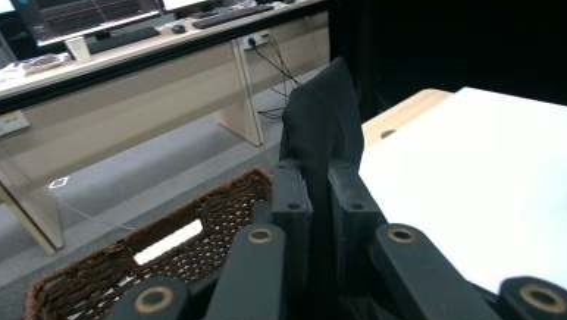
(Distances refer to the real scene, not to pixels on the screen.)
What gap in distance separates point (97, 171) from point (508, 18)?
89.60 inches

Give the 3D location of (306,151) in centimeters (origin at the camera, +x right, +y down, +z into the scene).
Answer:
(0.8, -0.3, 11.8)

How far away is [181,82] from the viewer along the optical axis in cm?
156.5

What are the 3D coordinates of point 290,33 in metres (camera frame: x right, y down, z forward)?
(0.037, -0.713, 1.792)

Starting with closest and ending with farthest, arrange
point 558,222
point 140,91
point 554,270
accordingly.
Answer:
point 554,270 < point 558,222 < point 140,91

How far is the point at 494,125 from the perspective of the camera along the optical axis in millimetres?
601

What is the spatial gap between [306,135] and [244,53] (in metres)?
1.68

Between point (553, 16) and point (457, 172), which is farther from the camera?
point (553, 16)

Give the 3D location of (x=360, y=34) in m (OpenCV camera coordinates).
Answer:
(0.362, -0.590, 1.497)

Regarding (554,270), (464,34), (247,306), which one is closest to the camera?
(247,306)

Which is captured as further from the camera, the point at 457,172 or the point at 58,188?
the point at 58,188

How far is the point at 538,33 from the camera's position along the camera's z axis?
103.8 cm

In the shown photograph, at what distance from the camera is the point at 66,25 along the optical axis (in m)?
1.50

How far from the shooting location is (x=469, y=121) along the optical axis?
0.63m

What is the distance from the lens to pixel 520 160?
50.5 cm

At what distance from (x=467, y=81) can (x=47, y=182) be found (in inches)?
71.18

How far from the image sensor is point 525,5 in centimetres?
103.4

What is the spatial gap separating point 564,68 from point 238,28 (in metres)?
1.09

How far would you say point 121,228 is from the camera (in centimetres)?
154.4

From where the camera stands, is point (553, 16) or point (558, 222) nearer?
point (558, 222)

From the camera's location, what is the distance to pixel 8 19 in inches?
134.00

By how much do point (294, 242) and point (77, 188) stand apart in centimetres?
223.0

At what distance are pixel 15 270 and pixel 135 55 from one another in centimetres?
119.2
